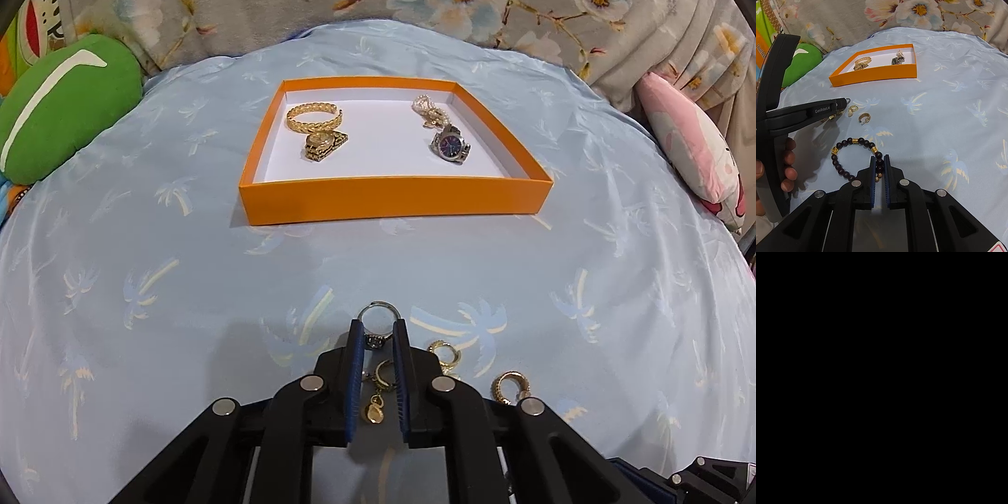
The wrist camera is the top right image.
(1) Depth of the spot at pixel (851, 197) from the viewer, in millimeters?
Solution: 63 millimeters
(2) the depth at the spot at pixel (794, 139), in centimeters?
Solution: 18.8 centimeters
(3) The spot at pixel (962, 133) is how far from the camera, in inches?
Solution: 4.9 inches
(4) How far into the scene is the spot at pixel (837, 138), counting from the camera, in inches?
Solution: 6.4 inches
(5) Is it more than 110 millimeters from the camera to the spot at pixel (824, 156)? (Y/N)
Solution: Y
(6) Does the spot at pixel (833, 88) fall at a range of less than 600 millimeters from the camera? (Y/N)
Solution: Y
